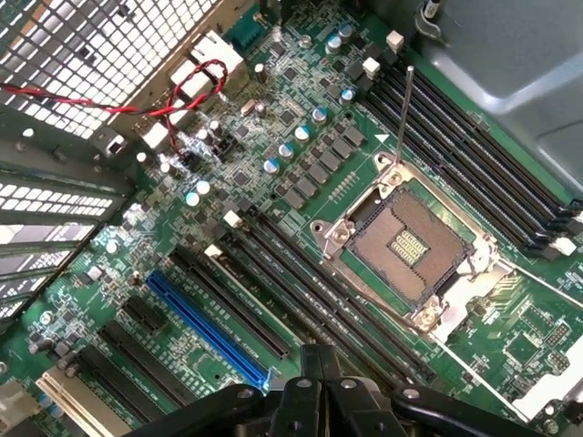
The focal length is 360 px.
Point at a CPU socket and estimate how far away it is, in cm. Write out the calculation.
Location: (405, 245)
Edges: (354, 200), (466, 304)
Apparent span = sqrt((466 - 354)^2 + (304 - 200)^2) = 153 px
True span: about 8.8 cm
Depth = focal length * true span / apparent span = 360 * 8.8 / 153 = 20.7 cm
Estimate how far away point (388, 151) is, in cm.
21.6
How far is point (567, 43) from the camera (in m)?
0.147
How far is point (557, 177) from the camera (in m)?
0.212
